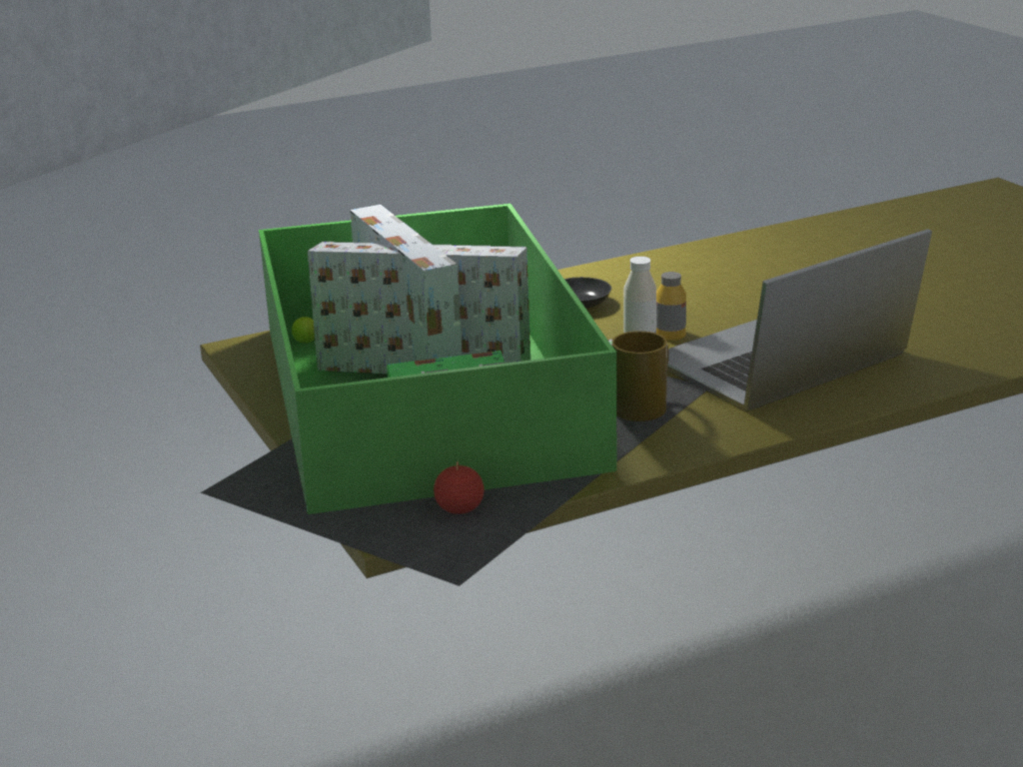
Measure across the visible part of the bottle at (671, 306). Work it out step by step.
True span ≈ 10.6 cm
Edges: (671, 272), (671, 340)
Span in pixels = 340 - 272 = 68 px
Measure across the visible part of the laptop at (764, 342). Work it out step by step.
True span ≈ 37.4 cm
Edges: (677, 375), (919, 285)
Span in pixels = √((919 - 677)² + (375 - 285)²) = 258 px
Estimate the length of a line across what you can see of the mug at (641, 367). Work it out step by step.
True span ≈ 12.8 cm
Edges: (639, 330), (645, 420)
Span in pixels = √((645 - 639)² + (420 - 330)²) = 90 px
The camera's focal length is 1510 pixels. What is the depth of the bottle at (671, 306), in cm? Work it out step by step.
Distance from the camera = focal length × true span / span in pixels = 1510 × 10.6 / 68 = 235.4 cm
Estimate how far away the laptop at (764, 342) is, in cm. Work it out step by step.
Distance from the camera = focal length × true span / span in pixels = 1510 × 37.4 / 258 = 218.9 cm
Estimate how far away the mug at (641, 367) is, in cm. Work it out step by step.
Distance from the camera = focal length × true span / span in pixels = 1510 × 12.8 / 90 = 214.8 cm
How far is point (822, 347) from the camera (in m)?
2.13
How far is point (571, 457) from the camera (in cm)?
193.7
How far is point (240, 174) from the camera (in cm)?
560.6
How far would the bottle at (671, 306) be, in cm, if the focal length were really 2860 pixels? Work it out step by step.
Distance from the camera = focal length × true span / span in pixels = 2860 × 10.6 / 68 = 445.8 cm
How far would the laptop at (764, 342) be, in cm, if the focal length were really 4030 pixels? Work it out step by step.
Distance from the camera = focal length × true span / span in pixels = 4030 × 37.4 / 258 = 584.2 cm
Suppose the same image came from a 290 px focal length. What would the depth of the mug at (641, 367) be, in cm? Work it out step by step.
Distance from the camera = focal length × true span / span in pixels = 290 × 12.8 / 90 = 41.2 cm
